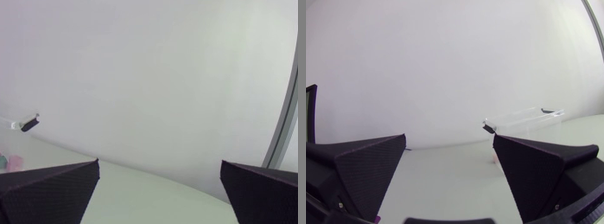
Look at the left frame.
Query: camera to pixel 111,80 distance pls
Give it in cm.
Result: About 73.8 centimetres from the camera.
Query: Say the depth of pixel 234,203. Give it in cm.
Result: 8.2 centimetres, roughly.
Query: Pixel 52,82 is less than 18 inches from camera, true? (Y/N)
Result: N
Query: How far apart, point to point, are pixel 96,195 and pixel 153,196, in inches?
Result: It comes to 7.6 inches.
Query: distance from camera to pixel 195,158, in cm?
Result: About 82.1 centimetres.
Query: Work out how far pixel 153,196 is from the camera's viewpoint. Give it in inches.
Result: The depth is 23.6 inches.
